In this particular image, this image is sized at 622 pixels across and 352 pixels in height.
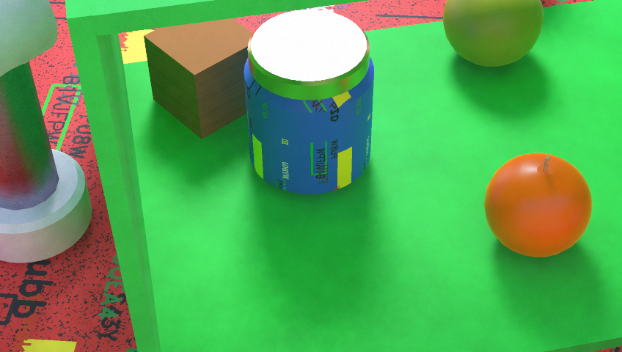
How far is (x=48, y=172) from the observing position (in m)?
0.627

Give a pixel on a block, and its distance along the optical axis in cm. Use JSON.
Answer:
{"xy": [199, 72], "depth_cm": 67.3}

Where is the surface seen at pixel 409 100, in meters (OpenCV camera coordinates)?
(0.070, -0.054, 0.738)

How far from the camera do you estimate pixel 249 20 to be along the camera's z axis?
2.696 ft

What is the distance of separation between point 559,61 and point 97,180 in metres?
0.347

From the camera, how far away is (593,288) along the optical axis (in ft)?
2.021

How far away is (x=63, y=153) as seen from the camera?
2.188ft

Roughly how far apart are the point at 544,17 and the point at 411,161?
0.198 metres

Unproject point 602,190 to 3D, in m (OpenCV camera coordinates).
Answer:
(0.190, 0.009, 0.674)

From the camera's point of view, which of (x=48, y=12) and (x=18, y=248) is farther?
(x=18, y=248)

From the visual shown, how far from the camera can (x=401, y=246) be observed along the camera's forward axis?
0.640 meters

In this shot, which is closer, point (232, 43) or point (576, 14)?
point (232, 43)

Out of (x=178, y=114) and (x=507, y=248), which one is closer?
(x=507, y=248)

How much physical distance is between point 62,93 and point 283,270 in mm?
243

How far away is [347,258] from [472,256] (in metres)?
0.077

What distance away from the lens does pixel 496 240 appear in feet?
2.112

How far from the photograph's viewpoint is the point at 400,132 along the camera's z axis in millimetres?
715

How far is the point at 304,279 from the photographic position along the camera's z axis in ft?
2.042
